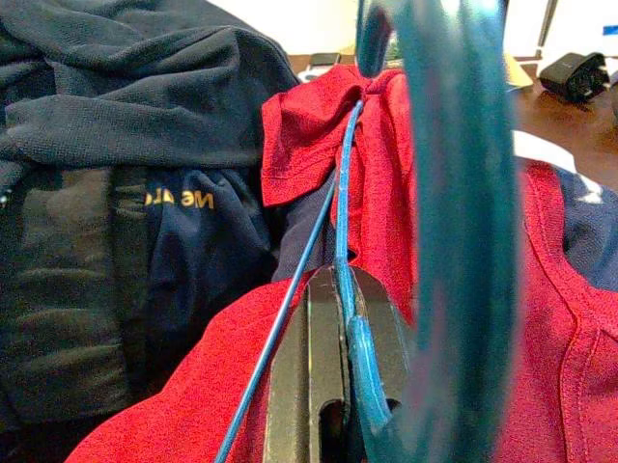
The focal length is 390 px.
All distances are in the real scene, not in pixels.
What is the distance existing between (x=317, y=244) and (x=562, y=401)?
0.313 ft

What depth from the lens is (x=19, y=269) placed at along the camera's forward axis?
0.17m

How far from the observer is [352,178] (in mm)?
186

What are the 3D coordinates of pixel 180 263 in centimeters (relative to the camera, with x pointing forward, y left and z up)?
(20.2, 6.5, -1.9)

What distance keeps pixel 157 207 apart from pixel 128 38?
4.51 inches

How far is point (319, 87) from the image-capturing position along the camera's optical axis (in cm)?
26.0

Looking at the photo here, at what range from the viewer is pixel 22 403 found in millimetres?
173

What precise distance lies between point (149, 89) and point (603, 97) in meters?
0.47

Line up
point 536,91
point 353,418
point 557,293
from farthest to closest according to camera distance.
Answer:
point 536,91, point 557,293, point 353,418

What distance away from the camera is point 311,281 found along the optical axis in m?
0.09

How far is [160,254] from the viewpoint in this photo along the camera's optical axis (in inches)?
7.60

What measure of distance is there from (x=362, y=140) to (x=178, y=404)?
0.478 feet

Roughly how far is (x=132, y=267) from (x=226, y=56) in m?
0.13

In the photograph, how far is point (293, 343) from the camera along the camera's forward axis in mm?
74

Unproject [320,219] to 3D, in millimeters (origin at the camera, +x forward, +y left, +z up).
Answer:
(163, -5, 3)

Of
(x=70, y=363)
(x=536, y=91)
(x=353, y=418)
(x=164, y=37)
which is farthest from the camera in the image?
(x=536, y=91)

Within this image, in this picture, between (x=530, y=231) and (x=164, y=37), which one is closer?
(x=530, y=231)

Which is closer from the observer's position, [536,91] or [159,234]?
[159,234]

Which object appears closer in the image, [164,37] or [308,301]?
[308,301]

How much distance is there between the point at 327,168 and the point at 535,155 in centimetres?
10.4

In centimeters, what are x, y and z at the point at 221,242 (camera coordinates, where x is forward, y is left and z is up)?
(21.7, 4.7, -0.8)

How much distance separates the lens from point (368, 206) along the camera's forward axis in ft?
0.53

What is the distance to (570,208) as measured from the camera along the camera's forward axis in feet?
0.57
